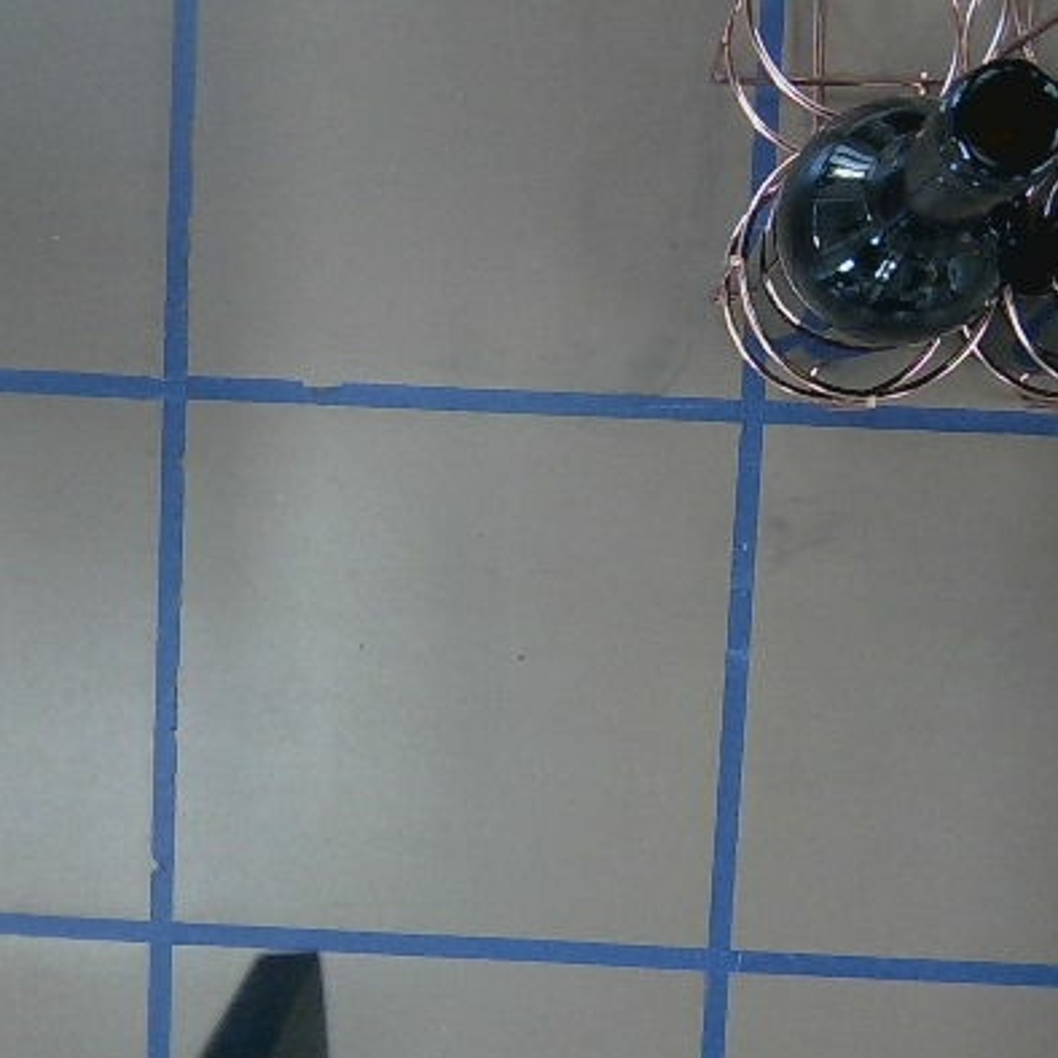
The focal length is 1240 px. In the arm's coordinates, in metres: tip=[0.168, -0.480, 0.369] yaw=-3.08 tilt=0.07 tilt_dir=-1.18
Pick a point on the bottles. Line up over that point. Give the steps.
Bottles: at (890, 232)
Spot straight below the gripper: (655, 631)
Gap right in the picture ≈ 0.063 m
Gap up in the picture ≈ 0.131 m
Picture right, in the arm's axes = (cos(yaw), sin(yaw)) = (cos(-3.08), sin(-3.08)) = (-0.998, -0.062)
Picture up, in the arm's axes = (-sin(yaw), cos(yaw)) = (0.062, -0.998)
Move = gap right × picture right + gap up × picture up = 0.063 × (-0.998, -0.062) + 0.131 × (0.062, -0.998) = (-0.055, -0.135) m
Goal = tip + move = (0.168, -0.480) + (-0.055, -0.135) = (0.113, -0.615) m
Distance to move = √((-0.055)² + (-0.135)²) = 0.146 m
Lined up before the move (within 0.02 m)? 0.146 ≥ 0.02, so no
